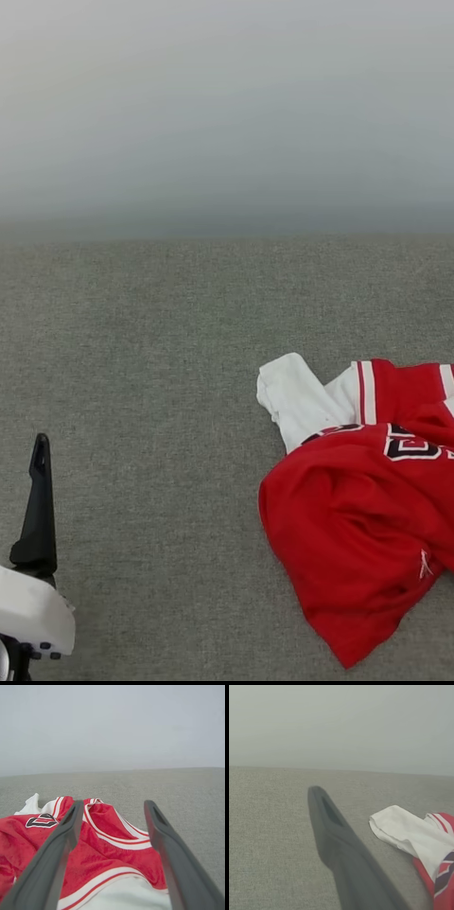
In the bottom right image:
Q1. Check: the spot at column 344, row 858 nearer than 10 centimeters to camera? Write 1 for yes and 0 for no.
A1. 1

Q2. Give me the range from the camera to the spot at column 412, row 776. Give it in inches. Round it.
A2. Approximately 21 inches.

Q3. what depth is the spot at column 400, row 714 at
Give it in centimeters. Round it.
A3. It's 64 centimeters away.

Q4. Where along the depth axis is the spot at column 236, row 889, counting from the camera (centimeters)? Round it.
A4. Roughly 21 centimeters.

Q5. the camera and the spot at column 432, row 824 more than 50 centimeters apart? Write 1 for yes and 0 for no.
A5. 0

